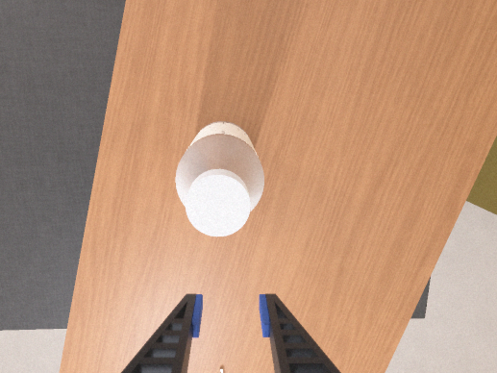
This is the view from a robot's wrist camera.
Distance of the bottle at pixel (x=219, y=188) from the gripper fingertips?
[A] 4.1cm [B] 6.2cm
[B] 6.2cm
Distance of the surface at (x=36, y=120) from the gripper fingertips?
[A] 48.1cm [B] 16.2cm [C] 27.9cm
[C] 27.9cm
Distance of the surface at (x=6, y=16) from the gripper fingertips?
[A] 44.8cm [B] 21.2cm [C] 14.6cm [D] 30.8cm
[D] 30.8cm
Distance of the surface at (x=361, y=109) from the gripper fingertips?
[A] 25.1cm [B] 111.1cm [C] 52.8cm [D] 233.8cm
[A] 25.1cm
